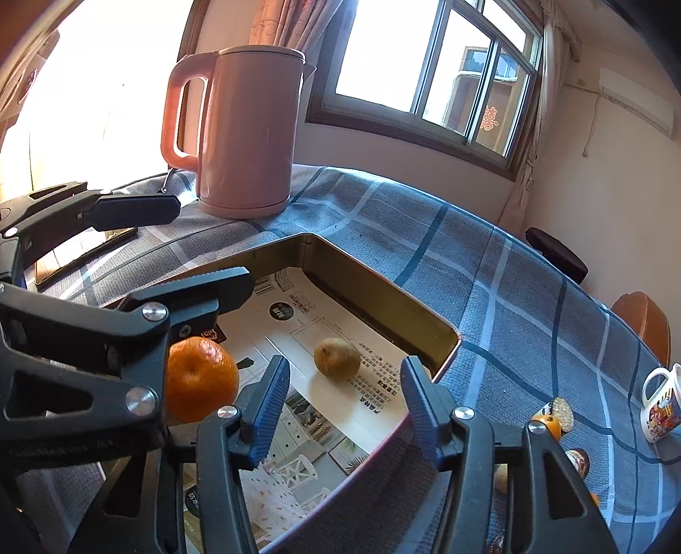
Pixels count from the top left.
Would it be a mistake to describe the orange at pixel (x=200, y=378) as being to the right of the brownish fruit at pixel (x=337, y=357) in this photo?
yes
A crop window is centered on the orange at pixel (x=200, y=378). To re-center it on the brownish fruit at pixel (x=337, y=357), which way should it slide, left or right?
right
